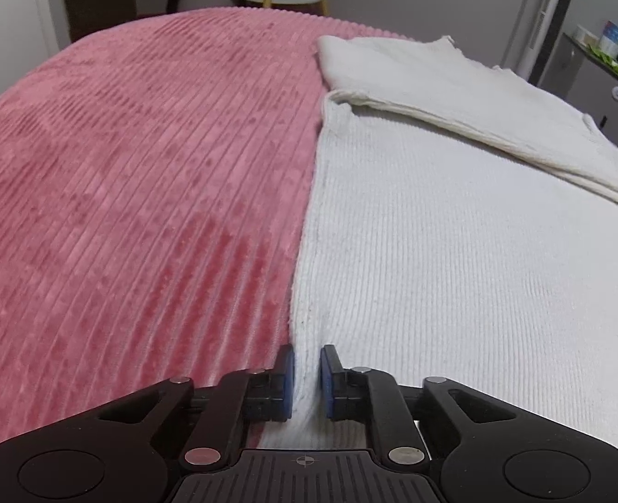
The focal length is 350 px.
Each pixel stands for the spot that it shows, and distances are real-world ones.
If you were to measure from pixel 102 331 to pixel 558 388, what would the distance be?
25.0cm

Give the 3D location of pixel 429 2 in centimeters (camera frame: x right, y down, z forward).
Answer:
(59.4, -123.7, 131.2)

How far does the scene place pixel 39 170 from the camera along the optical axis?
230mm

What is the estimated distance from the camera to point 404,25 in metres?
1.46

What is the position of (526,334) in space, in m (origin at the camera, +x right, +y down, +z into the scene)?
(0.124, 0.045, 0.165)

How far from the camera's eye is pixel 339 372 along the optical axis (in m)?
0.11

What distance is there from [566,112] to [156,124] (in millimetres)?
501

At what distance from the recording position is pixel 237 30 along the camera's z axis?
1.264ft

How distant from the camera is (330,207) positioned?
214mm

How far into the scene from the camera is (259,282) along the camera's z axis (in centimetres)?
18.4

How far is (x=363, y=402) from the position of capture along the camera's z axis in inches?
3.79

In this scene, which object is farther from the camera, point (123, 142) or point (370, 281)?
point (123, 142)

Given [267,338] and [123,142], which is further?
[123,142]

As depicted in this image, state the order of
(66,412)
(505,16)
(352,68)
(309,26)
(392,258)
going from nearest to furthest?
(66,412) < (392,258) < (352,68) < (309,26) < (505,16)

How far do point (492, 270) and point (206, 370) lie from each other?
0.17m

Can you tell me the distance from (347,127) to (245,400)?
223 mm

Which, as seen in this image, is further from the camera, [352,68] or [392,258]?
[352,68]

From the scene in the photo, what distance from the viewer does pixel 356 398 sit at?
0.325 feet

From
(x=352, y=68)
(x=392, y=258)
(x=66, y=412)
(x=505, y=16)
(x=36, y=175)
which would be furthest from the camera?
(x=505, y=16)

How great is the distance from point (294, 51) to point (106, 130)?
22.6 centimetres

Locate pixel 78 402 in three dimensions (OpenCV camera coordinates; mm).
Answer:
(-115, 73, 133)

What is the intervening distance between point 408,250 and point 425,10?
5.751 feet

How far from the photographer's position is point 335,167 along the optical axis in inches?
9.20
